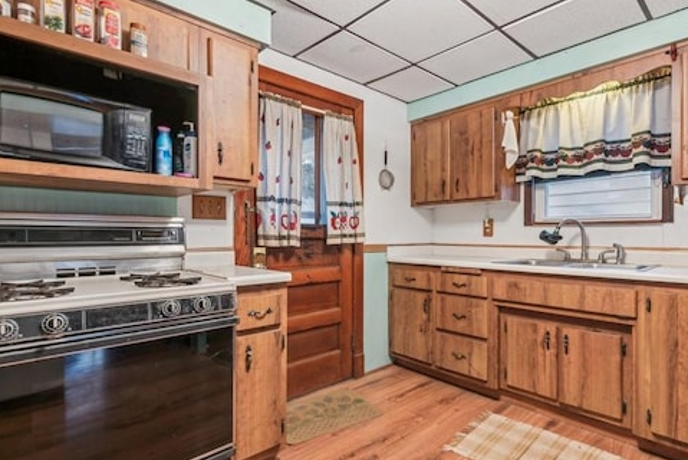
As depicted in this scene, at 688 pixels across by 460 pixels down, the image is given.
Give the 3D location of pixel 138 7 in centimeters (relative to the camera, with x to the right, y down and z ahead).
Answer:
(-89, -98, 184)

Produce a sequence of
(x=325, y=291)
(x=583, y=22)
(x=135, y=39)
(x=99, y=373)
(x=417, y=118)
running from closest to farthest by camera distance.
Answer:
(x=99, y=373)
(x=135, y=39)
(x=583, y=22)
(x=325, y=291)
(x=417, y=118)

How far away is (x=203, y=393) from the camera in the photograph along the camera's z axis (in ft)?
5.01

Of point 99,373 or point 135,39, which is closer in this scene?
point 99,373

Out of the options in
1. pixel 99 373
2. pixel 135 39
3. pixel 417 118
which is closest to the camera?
pixel 99 373

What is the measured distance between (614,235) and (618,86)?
36.9 inches

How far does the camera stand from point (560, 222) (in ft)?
8.41

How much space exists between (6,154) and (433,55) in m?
2.31

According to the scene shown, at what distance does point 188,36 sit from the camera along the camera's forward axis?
77.2 inches

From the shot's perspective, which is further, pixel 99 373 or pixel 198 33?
pixel 198 33

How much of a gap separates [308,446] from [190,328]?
3.41 feet

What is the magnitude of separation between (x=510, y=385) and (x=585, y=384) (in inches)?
18.5

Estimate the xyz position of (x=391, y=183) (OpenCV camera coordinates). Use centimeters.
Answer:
(43, -40, 337)

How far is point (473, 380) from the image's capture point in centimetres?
258

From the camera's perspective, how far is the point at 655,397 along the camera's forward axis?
68.9 inches

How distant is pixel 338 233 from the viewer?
291 cm

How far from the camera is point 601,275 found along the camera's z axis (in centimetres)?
194

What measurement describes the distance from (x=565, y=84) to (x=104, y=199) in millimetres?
2804

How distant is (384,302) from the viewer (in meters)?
3.24

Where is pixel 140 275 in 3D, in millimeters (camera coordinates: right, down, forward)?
(-873, 200, 1784)

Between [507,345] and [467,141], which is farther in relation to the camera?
[467,141]

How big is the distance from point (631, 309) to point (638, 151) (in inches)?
39.6

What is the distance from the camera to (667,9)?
1969mm
